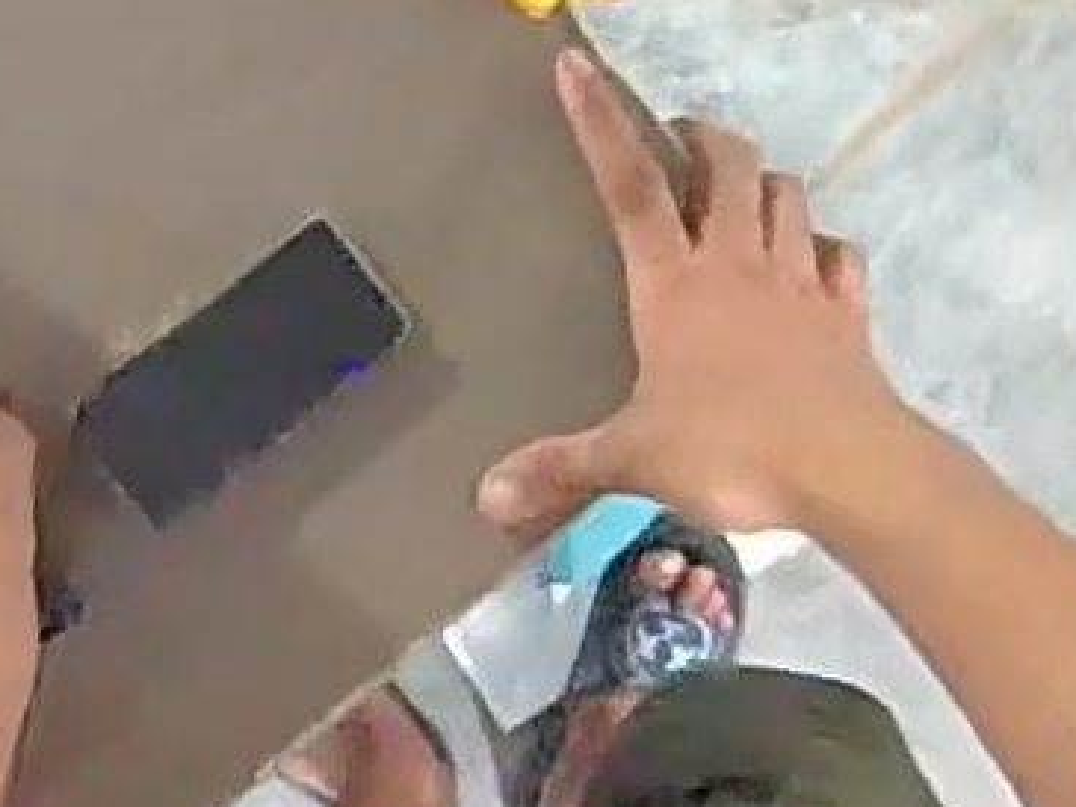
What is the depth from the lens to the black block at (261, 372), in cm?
62.0
